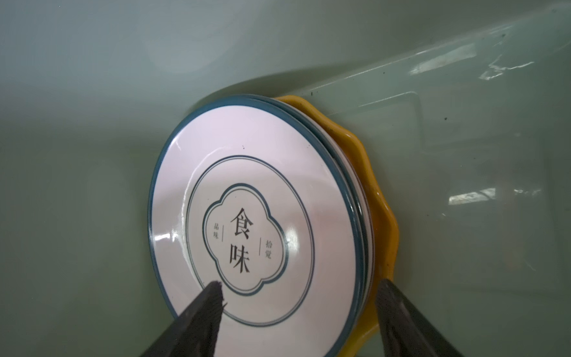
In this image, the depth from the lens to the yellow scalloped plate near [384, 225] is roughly 13 cm.
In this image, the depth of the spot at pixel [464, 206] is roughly 13 cm.
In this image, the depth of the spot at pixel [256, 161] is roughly 15 cm.
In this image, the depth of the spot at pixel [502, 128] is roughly 11 cm.
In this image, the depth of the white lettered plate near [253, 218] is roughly 16 cm.
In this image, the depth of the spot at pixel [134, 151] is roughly 20 cm.
